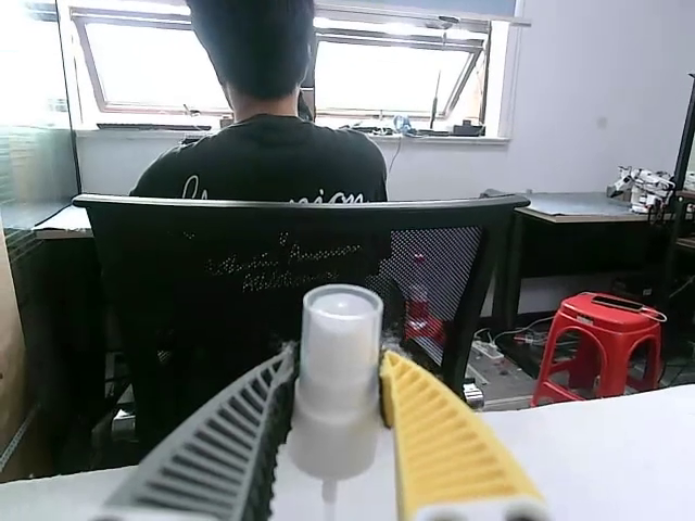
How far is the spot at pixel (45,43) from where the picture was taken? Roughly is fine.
1.7 m
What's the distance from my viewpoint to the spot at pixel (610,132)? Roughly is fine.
2.3 m
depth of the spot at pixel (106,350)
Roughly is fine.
1.8 m
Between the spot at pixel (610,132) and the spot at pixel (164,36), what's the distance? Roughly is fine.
2.0 m
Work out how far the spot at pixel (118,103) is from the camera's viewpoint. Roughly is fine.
2.1 m
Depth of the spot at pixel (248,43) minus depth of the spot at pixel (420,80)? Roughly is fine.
-1.6 m
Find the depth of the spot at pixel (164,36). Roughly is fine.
2.0 m
